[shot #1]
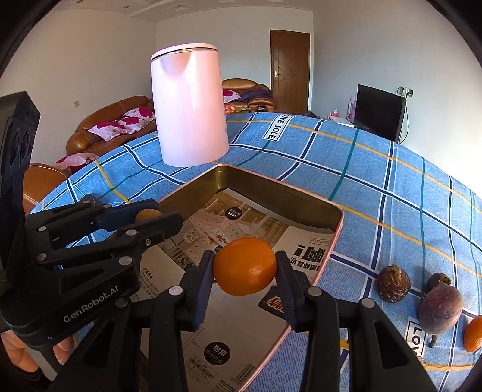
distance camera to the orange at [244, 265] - 9.9 cm.
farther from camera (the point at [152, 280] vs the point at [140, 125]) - The point at [140, 125].
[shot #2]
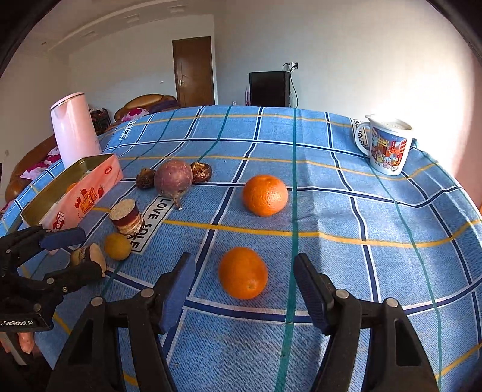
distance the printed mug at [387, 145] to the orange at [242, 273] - 31.2 cm.
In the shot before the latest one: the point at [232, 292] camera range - 10.2 cm.
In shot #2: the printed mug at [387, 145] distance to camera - 23.2 cm.
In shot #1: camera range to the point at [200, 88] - 24.1 cm.
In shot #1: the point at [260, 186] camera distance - 19.8 cm.
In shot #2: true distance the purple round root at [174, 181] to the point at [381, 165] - 34.3 cm.
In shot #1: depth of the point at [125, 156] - 31.7 cm.
